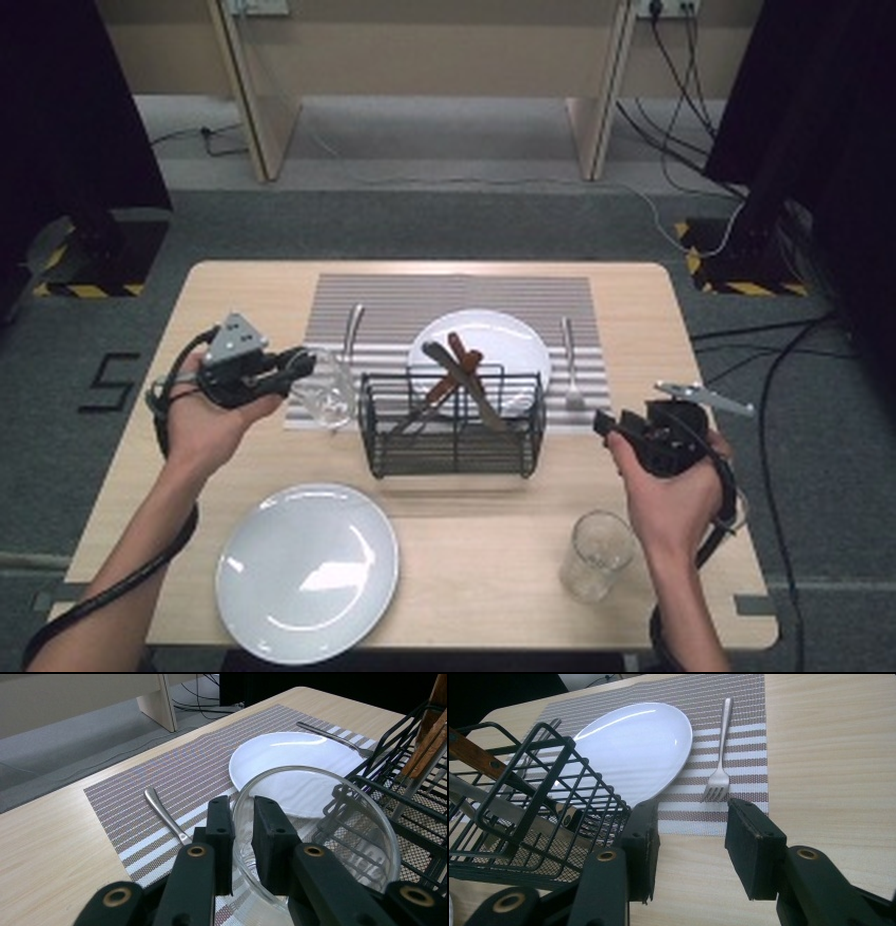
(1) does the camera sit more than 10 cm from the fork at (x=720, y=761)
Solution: Yep
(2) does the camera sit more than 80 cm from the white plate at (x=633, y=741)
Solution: Nope
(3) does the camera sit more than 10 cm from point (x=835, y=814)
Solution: Yep
